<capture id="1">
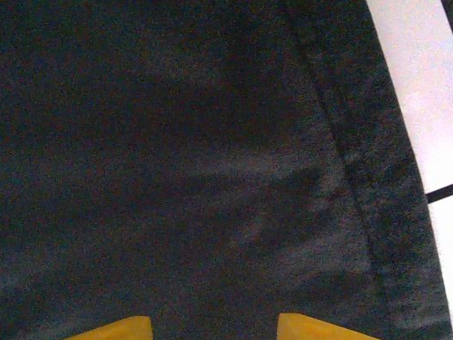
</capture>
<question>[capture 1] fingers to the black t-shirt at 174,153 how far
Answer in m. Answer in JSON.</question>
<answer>{"result_m": 0.074}</answer>
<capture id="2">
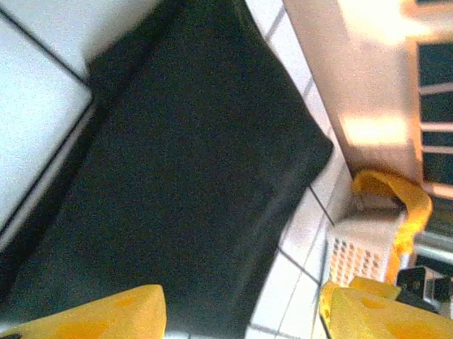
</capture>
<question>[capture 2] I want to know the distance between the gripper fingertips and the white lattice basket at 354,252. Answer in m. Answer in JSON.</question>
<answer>{"result_m": 0.444}</answer>
